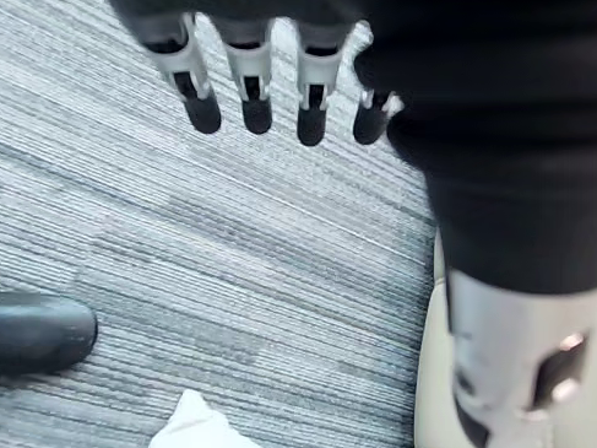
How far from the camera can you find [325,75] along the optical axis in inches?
6.01

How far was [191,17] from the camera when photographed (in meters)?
0.113

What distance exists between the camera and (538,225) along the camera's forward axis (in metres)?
0.054

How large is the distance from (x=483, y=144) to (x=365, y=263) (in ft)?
1.839

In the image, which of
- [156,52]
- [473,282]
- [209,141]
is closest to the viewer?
[473,282]

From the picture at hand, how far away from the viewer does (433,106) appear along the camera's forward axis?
2.24 inches

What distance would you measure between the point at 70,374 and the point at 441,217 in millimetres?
425

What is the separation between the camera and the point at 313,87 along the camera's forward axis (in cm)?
16.0

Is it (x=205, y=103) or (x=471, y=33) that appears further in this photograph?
(x=205, y=103)

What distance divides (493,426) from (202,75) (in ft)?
0.485

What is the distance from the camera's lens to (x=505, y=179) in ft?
0.173

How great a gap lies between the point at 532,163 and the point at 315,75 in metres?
0.118

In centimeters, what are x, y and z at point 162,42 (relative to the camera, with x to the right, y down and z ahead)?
(-4.2, -5.7, 11.6)

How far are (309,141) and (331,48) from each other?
0.332 ft

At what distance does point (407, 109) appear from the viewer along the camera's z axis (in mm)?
63

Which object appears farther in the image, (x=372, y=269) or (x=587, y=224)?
(x=372, y=269)

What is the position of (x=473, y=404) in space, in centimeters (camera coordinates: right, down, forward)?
(3.9, 4.0, 8.3)

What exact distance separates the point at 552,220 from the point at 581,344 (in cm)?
3.2

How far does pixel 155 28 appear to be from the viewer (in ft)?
0.341

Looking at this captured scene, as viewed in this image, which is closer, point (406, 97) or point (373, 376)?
point (406, 97)

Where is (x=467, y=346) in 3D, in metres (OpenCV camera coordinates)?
(0.034, 0.025, 0.074)

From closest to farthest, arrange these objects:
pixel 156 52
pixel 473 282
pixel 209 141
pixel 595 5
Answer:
pixel 595 5
pixel 473 282
pixel 156 52
pixel 209 141

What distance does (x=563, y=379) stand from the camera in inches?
2.86
